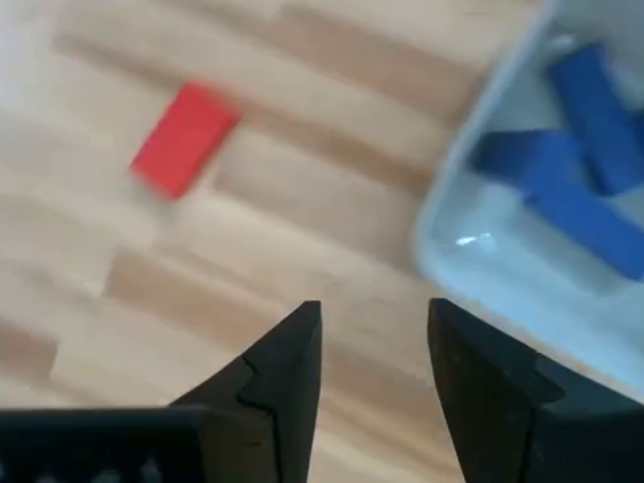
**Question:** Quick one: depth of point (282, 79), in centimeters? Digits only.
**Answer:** 24.6

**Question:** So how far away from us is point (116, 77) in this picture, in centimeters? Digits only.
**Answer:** 25.5

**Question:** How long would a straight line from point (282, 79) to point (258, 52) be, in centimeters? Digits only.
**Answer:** 2.0

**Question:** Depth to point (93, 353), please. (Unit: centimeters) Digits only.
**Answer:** 29.6

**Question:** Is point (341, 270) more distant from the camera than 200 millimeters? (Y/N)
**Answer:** Y

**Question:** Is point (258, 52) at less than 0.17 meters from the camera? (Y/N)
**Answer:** N

